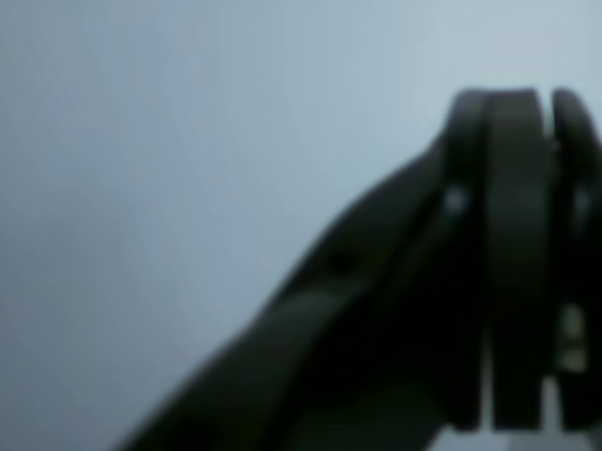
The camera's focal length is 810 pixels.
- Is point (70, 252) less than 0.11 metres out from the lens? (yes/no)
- no
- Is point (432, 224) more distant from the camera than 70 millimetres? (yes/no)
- yes
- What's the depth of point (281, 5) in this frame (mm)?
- 216 millimetres
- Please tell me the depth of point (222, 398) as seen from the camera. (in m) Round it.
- 0.07 metres
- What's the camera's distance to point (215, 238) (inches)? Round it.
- 9 inches
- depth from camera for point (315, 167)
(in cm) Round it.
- 21 centimetres
